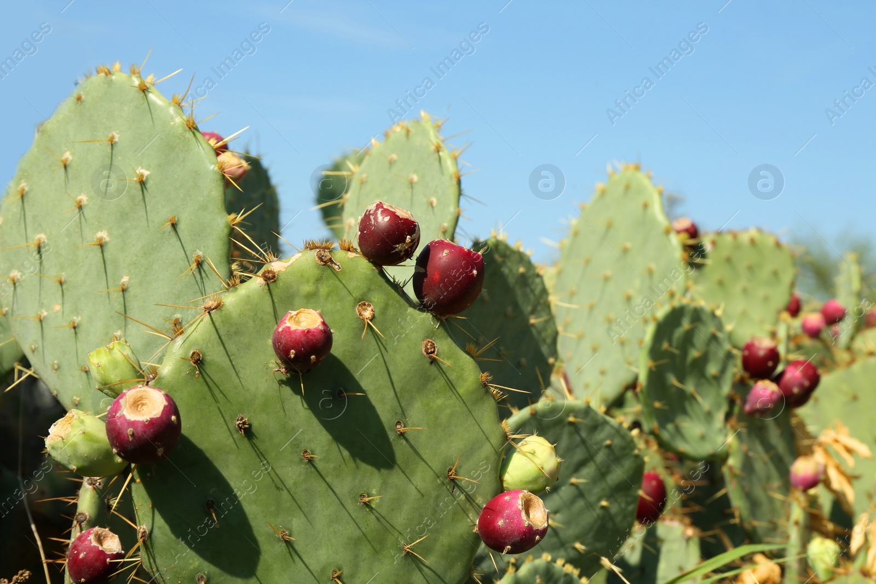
The camera is separated from the green unripe fruit @ 82,446 by 21.5 inches.
The real-world distance between the red prickly pear fruit @ 143,425 and the green unripe fruit @ 82,446 is approximately 3.2 inches.
In camera coordinates, the spot at pixel 327,443 has a depth of 21.6 inches.
Between the spot at pixel 295,296 and the spot at pixel 327,443, the distance is 3.5 inches.
distance from the spot at pixel 88,447 to the spot at pixel 424,497 is roughly 7.9 inches
The z-distance from the camera to the spot at pixel 88,447 is 21.6 inches.
Relative to the camera, the red prickly pear fruit @ 143,425 sits at a depth of 19.3 inches.
